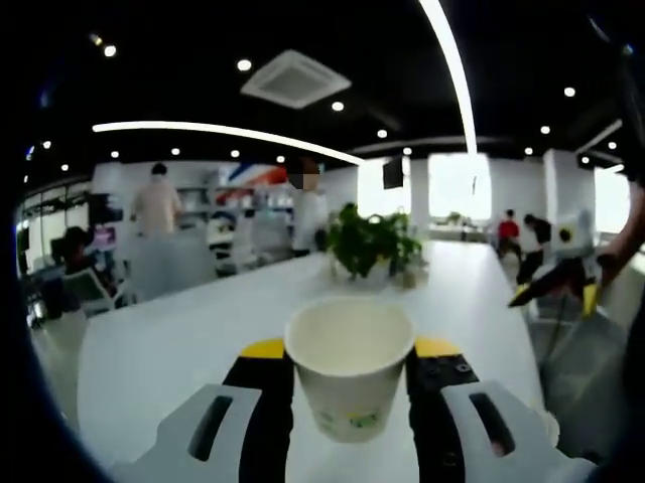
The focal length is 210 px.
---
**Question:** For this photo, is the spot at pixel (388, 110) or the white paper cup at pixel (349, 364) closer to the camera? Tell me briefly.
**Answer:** The white paper cup at pixel (349, 364).

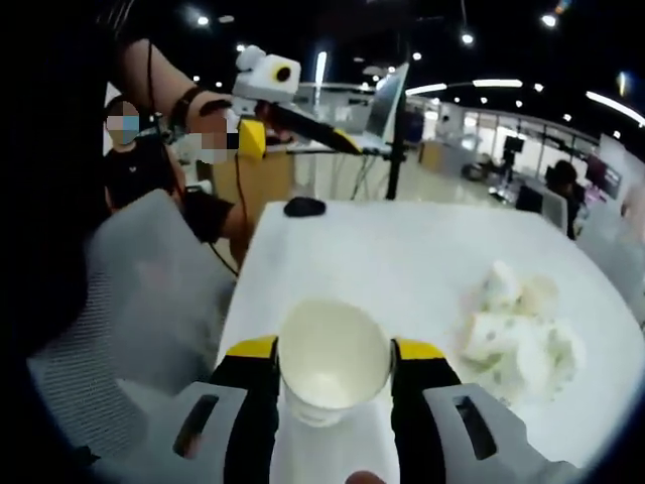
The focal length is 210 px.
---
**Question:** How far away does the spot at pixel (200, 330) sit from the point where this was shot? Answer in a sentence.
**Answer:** That's 0.7 ft.

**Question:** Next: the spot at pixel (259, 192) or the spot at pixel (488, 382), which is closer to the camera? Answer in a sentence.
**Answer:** I'd say the spot at pixel (488, 382).

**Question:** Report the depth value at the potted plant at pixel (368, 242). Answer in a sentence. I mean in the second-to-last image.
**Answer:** I'd say 2.4 ft.

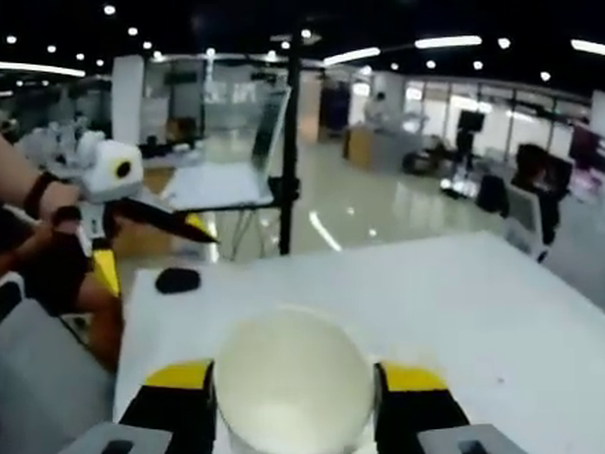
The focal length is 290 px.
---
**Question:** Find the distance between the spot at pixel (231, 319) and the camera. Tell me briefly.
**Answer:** Maybe 1.6 ft.

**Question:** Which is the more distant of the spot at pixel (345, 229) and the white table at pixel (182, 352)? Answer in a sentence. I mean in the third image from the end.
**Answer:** I think the spot at pixel (345, 229).

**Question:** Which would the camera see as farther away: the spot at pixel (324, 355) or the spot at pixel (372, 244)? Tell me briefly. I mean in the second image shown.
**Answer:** The spot at pixel (372, 244), I'd say.

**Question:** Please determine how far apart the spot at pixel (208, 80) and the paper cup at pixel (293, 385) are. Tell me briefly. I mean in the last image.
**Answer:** approx 21.0 ft

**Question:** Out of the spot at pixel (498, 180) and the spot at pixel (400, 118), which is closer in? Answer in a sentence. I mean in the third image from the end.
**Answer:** That's the spot at pixel (400, 118).

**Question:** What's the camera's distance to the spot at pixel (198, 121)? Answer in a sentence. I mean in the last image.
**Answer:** The camera is 18.5 ft from the spot at pixel (198, 121).

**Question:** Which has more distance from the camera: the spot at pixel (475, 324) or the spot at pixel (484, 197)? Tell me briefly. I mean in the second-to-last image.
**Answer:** The spot at pixel (484, 197), I'd say.

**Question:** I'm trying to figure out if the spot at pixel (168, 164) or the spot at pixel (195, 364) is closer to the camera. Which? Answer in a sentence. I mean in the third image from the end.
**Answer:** The spot at pixel (195, 364) is the nearer one.

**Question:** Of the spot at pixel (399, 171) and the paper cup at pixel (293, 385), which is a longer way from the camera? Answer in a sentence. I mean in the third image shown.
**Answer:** It would be the spot at pixel (399, 171).

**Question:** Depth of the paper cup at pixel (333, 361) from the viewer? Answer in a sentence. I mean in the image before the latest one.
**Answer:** Its depth is about 0.3 ft.

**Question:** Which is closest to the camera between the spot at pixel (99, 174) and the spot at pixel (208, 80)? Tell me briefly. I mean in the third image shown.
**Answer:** The spot at pixel (99, 174).

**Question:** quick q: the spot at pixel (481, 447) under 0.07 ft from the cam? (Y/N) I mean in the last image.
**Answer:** N.

